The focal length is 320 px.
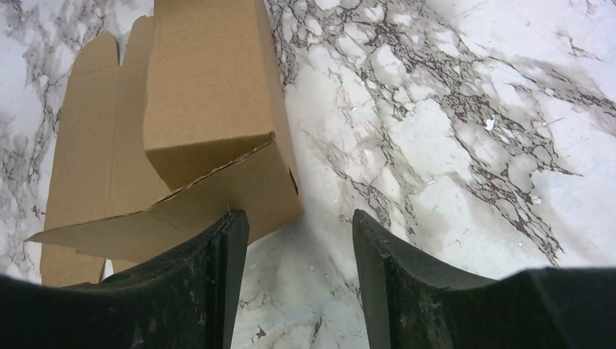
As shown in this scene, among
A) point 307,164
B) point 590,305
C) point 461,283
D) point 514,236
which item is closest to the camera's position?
point 590,305

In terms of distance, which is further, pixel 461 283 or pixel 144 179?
pixel 144 179

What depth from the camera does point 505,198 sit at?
0.615ft

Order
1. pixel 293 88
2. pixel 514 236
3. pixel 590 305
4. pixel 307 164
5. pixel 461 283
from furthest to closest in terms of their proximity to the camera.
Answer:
1. pixel 293 88
2. pixel 307 164
3. pixel 514 236
4. pixel 461 283
5. pixel 590 305

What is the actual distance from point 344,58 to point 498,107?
11.6cm

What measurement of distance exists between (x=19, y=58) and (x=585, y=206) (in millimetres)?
489

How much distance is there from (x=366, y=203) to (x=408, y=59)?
11.8 centimetres

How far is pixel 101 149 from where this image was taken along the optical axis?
25.0 centimetres

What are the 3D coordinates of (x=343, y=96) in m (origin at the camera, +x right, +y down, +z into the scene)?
(0.025, -0.059, 0.233)

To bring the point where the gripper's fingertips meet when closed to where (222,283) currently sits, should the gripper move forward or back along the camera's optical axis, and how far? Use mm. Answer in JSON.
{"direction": "back", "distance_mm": 45}

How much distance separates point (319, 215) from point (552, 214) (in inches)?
5.35

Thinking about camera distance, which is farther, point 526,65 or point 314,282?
point 526,65

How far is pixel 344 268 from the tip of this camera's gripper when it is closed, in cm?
5.8

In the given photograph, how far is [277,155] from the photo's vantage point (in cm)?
12.8

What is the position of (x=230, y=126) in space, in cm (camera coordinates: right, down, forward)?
(-3.1, -2.0, 12.5)

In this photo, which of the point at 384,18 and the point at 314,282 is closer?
the point at 314,282

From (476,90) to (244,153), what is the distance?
175 millimetres

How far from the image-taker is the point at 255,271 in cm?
19.5

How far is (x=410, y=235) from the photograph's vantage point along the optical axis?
188mm

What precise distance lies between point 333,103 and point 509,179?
4.95 inches

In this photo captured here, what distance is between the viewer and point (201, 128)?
0.413 ft

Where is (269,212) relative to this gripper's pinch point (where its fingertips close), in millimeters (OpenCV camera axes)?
(-16, 0, 19)

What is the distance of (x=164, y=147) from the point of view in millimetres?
124

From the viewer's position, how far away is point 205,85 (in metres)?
0.136

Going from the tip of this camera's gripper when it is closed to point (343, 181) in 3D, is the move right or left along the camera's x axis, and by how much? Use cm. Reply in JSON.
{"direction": "right", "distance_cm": 2.7}

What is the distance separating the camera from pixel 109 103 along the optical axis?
10.54 inches

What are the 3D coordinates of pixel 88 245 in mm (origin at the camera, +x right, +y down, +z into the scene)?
(-109, 34, 154)
